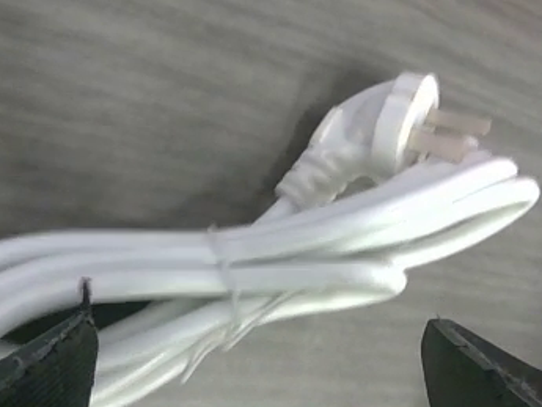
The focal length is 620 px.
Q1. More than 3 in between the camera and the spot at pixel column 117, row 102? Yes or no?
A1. yes

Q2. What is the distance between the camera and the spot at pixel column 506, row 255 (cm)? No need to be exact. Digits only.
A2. 24

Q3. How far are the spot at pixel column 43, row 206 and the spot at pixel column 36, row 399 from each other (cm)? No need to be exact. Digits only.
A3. 7

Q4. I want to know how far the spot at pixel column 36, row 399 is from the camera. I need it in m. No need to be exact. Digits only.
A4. 0.11

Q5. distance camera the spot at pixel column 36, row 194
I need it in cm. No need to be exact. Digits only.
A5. 16

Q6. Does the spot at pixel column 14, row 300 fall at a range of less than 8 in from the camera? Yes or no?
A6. yes

